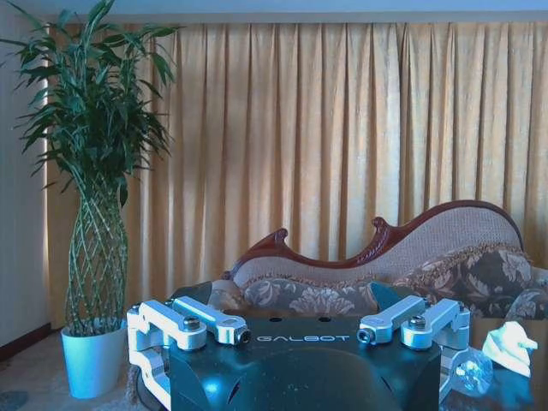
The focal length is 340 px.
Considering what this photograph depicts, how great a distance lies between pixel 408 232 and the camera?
1943 millimetres

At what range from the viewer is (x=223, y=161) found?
2.514 m

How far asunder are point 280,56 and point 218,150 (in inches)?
32.54

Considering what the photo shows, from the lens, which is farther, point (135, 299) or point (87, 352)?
point (135, 299)

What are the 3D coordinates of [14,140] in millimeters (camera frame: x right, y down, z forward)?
(-1754, -463, 2240)

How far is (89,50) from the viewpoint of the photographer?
1794 mm

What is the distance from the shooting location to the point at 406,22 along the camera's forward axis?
7.964 feet

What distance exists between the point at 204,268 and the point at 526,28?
2.929 metres

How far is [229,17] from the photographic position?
7.698 ft

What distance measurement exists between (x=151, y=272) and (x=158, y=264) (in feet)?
0.261

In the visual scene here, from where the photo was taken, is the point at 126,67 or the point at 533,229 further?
the point at 533,229

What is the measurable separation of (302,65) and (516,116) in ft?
5.240

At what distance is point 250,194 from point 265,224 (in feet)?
0.822

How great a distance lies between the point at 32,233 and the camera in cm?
241.7

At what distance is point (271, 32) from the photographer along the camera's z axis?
2.464m

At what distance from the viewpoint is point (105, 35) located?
2465 mm

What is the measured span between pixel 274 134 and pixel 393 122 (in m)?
0.860

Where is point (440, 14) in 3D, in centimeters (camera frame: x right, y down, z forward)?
(112.1, -133.4, 227.9)

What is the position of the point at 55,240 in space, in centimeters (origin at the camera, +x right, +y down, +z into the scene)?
(-168.0, 23.1, 254.8)

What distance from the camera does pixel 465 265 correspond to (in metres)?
1.649

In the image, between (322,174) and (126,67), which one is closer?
(126,67)
